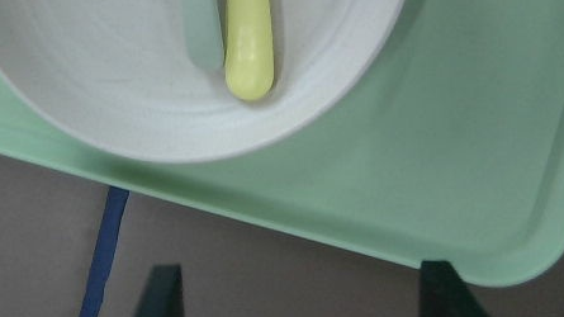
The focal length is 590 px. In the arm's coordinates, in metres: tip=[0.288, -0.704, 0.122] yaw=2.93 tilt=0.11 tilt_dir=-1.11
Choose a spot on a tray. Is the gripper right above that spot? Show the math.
Tray: pixel (507, 91)
Where the gripper would land: (301, 197)
Gap right in the image ~ 0.095 m
Gap up in the image ~ 0.047 m
Image right, in the arm's axes = (cos(yaw), sin(yaw)) = (cos(2.93), sin(2.93)) = (-0.978, 0.210)
Image up, in the arm's axes = (-sin(yaw), cos(yaw)) = (-0.210, -0.978)
Move = gap right * image right + gap up * image up = 0.095 * (-0.978, 0.210) + 0.047 * (-0.210, -0.978) = (-0.103, -0.026) m
New position = tip + move = (0.288, -0.704) + (-0.103, -0.026) = (0.185, -0.730) m
Distance to move = sqrt((-0.103)**2 + (-0.026)**2) = 0.106 m
Lined up (within 0.02 m)? 0.106 >= 0.02, so no
